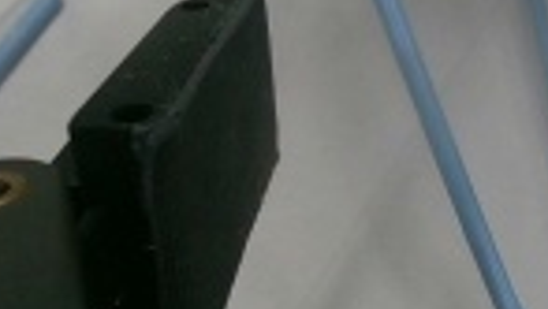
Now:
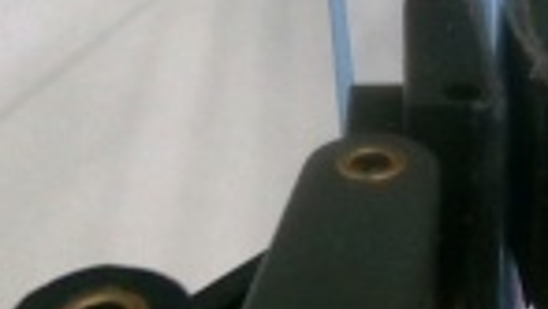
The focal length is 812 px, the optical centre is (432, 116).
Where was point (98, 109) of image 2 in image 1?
out of view
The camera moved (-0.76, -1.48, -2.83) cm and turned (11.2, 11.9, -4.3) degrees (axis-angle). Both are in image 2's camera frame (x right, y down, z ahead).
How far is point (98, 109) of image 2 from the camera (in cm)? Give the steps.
Match in image 1: out of view, so can't triangulate
Depth ≈ 22.0 cm
